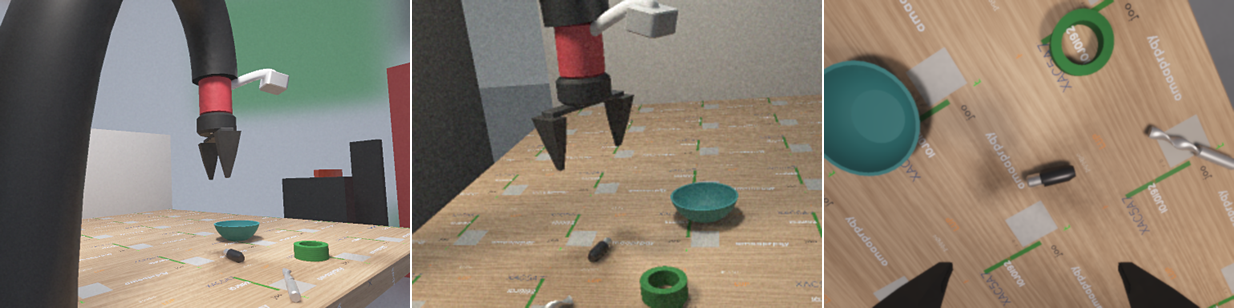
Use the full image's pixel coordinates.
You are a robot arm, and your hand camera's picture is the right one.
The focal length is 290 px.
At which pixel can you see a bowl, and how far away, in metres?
[867,119], 0.249 metres

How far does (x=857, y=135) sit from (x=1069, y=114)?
18.3 cm

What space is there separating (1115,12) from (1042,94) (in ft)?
0.282

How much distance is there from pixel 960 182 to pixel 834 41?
0.153 m

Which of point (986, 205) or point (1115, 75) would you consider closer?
point (1115, 75)

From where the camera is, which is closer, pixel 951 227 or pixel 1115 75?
pixel 1115 75

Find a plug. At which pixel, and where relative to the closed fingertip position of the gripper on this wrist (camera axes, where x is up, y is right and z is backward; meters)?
(1051, 176), offset (0.041, 0.016, -0.095)

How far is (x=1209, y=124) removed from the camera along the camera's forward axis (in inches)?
10.14

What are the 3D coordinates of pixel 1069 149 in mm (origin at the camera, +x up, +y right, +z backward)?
(4, 36, -262)

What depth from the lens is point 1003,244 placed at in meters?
0.284

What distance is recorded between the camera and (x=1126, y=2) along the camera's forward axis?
0.764 feet

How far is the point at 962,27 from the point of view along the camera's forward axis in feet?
0.774

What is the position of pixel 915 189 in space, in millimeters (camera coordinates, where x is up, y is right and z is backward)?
(-33, -104, -269)

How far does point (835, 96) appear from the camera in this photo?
236 millimetres

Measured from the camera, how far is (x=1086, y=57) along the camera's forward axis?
9.55 inches

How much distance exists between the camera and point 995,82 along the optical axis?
24.7 cm

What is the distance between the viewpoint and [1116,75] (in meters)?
0.246

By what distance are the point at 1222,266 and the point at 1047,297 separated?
177mm
